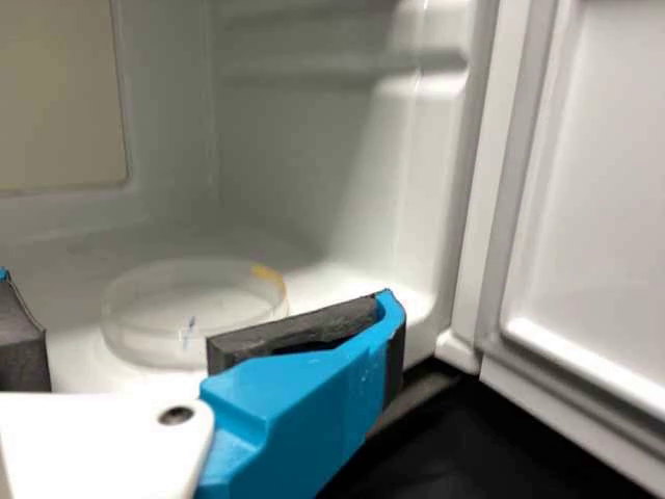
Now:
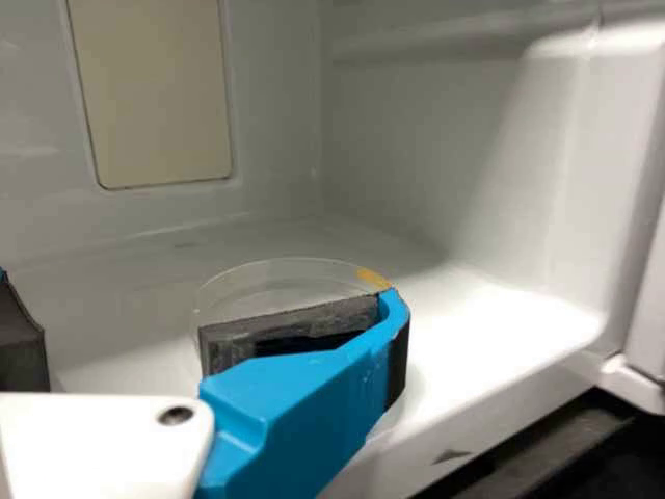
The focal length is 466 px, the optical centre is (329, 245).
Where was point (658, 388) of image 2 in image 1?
[473, 353]
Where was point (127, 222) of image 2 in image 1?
[18, 226]
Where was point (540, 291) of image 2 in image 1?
[391, 279]
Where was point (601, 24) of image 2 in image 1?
[422, 72]
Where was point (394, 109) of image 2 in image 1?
[278, 126]
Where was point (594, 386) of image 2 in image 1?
[432, 355]
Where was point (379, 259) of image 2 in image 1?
[266, 257]
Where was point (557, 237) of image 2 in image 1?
[400, 236]
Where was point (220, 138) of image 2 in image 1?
[115, 145]
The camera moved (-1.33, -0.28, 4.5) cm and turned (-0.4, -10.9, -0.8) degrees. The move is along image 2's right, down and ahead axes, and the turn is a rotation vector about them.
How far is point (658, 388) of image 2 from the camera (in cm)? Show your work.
Match in image 1: (473, 353)
Lens distortion: small
With the camera's turn undone = (473, 353) rotated by (0.4, 10.9, 0.8) degrees = (575, 361)
Shift in x = 575 - 658 = -83 px
Pixels from centre = 575 - 329 = 246 px
Depth = (focal length · move right - pixels from centre · move ahead) / shift = (466 · (-1.33) - 246 · 4.5) / (-83) = (-619.78 - 1107) / (-83) = -1726.78 / (-83) = 20.8 cm
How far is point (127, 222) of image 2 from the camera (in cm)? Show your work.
Match in image 1: (18, 226)
Lens distortion: small
With the camera's turn undone = (18, 226) rotated by (0.4, 10.9, 0.8) degrees = (133, 221)
Shift in x = 133 - 127 = 6 px, too small to triangulate
Estimated depth ≈ 35.6 cm
